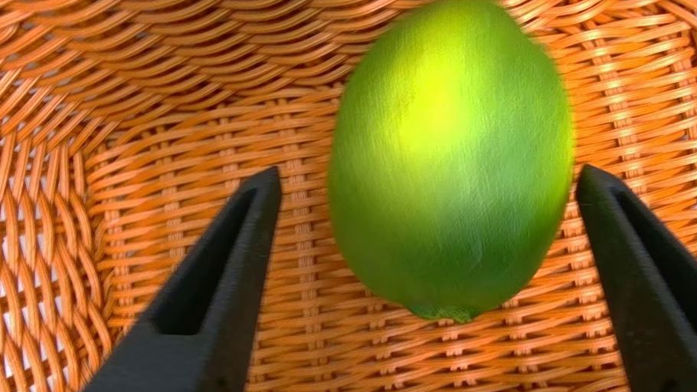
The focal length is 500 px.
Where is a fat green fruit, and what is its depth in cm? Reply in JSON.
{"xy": [453, 160], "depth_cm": 12.1}
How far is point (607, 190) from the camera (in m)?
0.11
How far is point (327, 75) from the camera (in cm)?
18.3
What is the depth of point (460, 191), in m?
0.12
